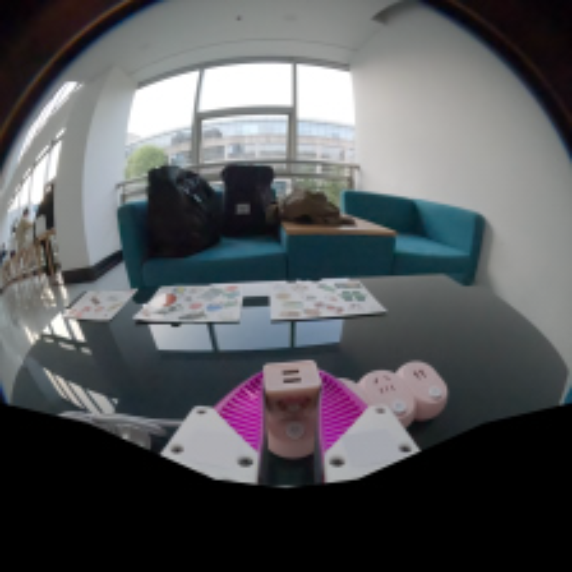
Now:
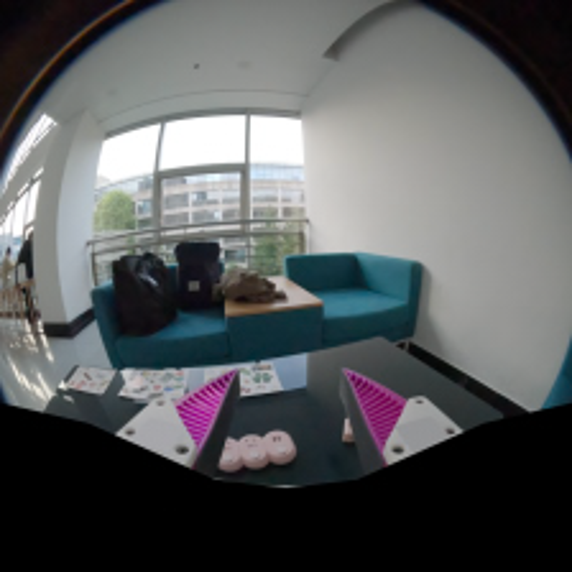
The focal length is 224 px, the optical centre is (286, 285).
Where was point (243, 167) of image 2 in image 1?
[291, 110]
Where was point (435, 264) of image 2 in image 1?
[496, 221]
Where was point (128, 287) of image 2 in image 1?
[166, 197]
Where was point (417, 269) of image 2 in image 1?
[480, 222]
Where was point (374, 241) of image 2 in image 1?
[433, 190]
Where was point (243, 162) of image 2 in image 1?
[291, 106]
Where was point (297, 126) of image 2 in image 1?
[346, 78]
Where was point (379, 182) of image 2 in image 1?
[439, 133]
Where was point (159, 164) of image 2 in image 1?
[198, 107]
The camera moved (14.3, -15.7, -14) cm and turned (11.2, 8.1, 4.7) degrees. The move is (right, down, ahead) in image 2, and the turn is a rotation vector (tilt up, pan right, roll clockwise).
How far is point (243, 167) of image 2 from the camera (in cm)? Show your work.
Same point in image 1: (291, 110)
Lens distortion: too large to triangulate
Depth by eye ≈ 281.1 cm
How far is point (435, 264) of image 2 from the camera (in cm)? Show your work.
Same point in image 1: (496, 221)
Lens distortion: too large to triangulate
Depth by eye ≈ 107.9 cm
